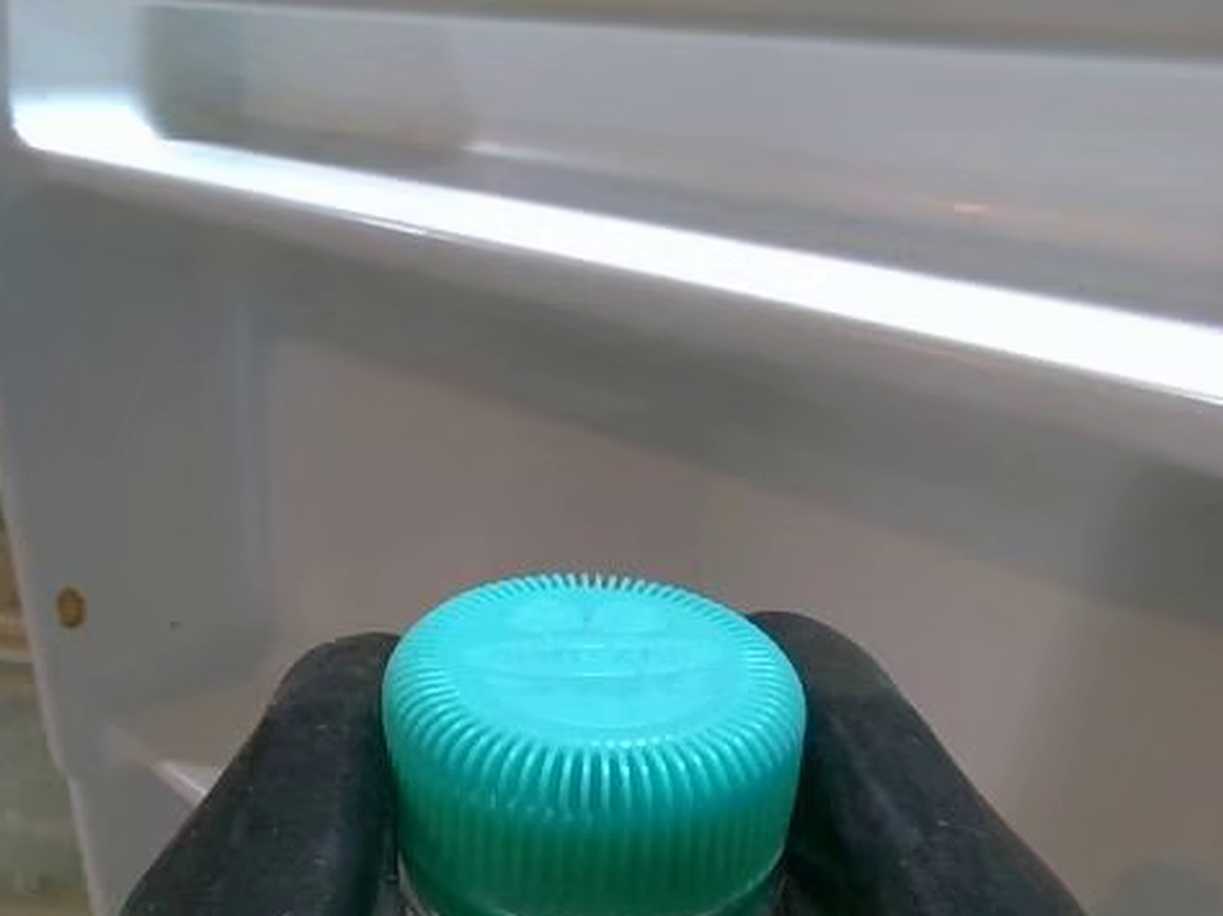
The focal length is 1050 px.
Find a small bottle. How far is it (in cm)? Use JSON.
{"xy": [594, 731], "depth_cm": 6.8}
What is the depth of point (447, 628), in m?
0.082
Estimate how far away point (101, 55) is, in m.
0.265
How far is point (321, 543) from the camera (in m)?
0.353
